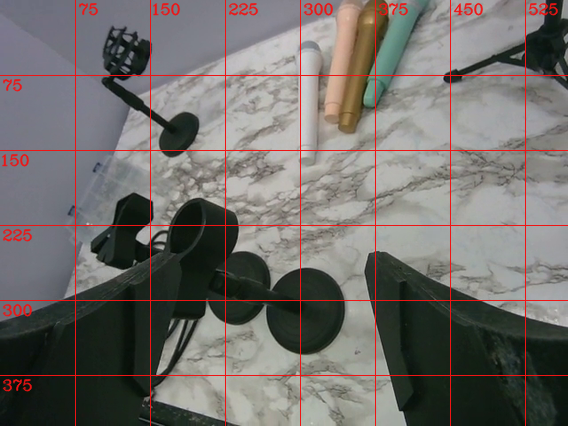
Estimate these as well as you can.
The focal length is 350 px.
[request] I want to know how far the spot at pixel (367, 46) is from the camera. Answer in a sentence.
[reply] The picture puts the spot at pixel (367, 46) at a depth of 54.1 centimetres.
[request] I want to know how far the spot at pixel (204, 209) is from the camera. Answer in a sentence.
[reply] The spot at pixel (204, 209) appears at a camera distance of 27.0 centimetres.
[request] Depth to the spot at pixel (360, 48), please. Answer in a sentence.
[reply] The distance between the lens and the spot at pixel (360, 48) is 54.5 centimetres.
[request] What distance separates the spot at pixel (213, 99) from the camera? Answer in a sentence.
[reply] Looking through the camera, the spot at pixel (213, 99) is about 76.3 centimetres away.
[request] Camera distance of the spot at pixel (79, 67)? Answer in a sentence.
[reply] In camera coordinates, the spot at pixel (79, 67) has a depth of 89.7 centimetres.
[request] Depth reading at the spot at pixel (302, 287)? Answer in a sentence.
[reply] The spot at pixel (302, 287) is at a depth of 46.1 centimetres.
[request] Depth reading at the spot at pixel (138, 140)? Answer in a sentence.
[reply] The spot at pixel (138, 140) lies at roughly 87.1 centimetres from the camera.
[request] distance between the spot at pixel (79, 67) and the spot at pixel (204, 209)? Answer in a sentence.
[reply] From the spot at pixel (79, 67) to the spot at pixel (204, 209) it is 87.4 centimetres.
